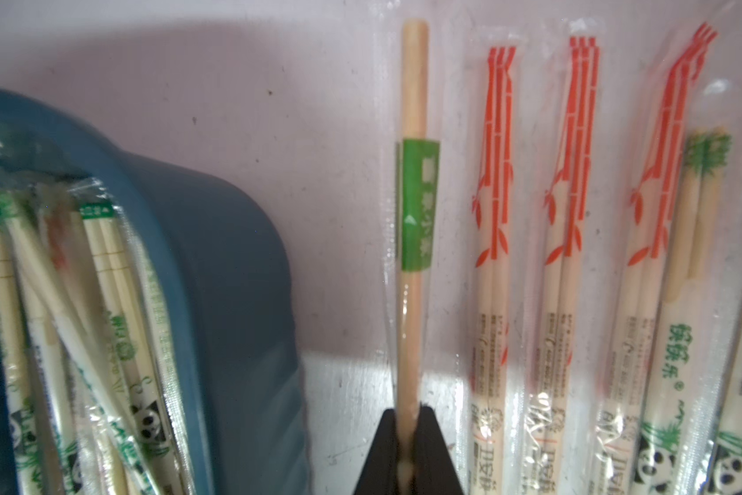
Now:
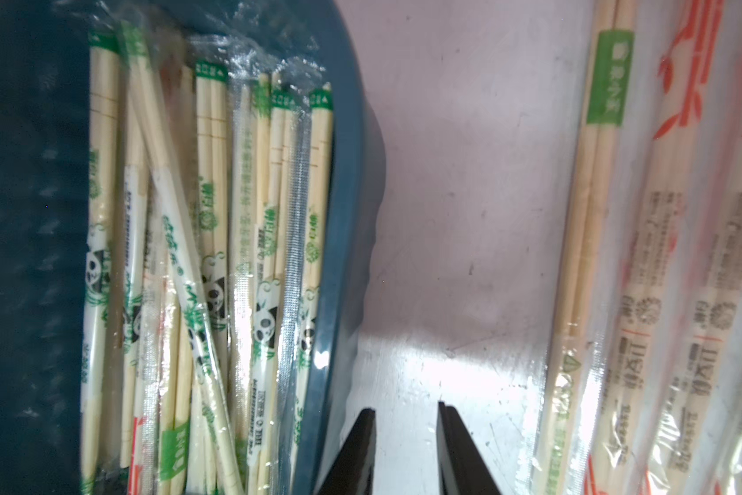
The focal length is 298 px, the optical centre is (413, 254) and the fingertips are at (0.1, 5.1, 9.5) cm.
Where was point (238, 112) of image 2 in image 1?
[132, 239]
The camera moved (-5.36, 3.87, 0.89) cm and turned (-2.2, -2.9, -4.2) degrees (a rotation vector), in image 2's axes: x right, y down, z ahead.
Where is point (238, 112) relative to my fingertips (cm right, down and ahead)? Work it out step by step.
Match in image 1: (132, 239)
Lens distortion: small
With the camera's turn undone = (132, 239) rotated by (2.2, 2.9, 4.2) degrees = (160, 209)
Shift in y = 209 - 112 = 97 px
Pixels from centre = 209 - 254 = -45 px
Depth = (focal length * move down - pixels from centre * move ahead) / shift = (298 * 3.87 - (-45) * 0.89) / 97 = (1153.26 - (-40.05)) / 97 = 1193.31 / 97 = 12.3 cm
Right of the camera ≈ -7.2 cm
Down from the camera ≈ -5.5 cm
Offset = (right, down, depth) - fingertips = (-7.2, -5.5, 12.3) - (0.1, 5.1, 9.5) = (-7.3, -10.6, 2.8) cm
Between the fingers? no
